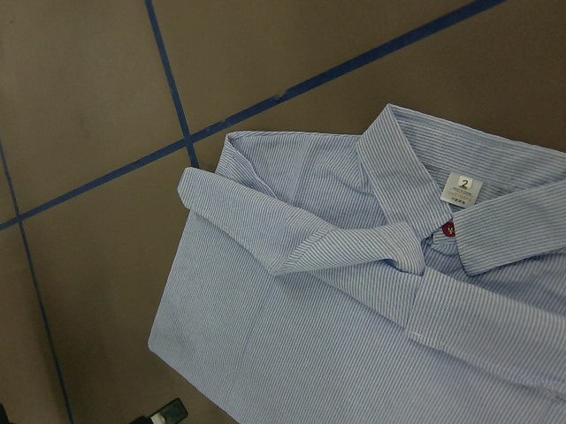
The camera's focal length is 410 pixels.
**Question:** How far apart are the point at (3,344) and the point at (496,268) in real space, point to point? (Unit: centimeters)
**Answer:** Approximately 82.2 centimeters

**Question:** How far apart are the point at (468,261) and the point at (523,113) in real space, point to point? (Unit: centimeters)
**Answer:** Approximately 12.2 centimeters

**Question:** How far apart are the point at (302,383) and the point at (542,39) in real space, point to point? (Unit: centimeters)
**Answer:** Approximately 36.6 centimeters

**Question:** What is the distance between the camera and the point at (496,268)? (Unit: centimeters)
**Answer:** Approximately 32.9 centimeters

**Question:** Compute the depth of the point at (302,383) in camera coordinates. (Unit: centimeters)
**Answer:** Approximately 41.7 centimeters

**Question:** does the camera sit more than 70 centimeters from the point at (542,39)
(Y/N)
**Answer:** N

